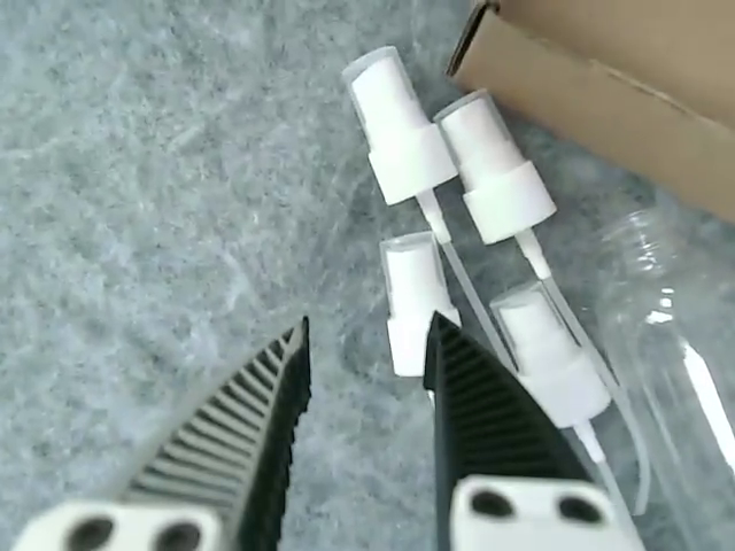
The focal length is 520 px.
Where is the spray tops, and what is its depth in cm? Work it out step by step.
Location: (414, 299)
Endpoints: (390, 308), (450, 299)
Size in pixels = √((450 - 390)² + (308 - 299)²) = 61 px
Physical size ≈ 1.8 cm
Depth = focal length · physical size / size in pixels = 520 · 1.8 / 61 = 15.3 cm
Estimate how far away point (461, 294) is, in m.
0.161
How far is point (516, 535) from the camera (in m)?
0.070
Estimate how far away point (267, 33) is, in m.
0.157
